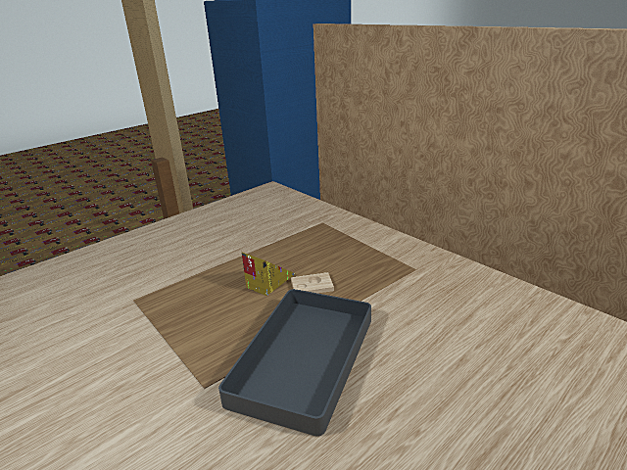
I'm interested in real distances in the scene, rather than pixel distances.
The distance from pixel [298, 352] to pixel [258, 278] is 7 inches.
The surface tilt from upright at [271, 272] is 0 degrees.
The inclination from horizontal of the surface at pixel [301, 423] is 90 degrees.
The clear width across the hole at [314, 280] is 1 inch.
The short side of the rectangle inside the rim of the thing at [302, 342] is 5 inches.
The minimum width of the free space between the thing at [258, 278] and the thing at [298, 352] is 2 inches.
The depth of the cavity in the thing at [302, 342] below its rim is 1 inch.
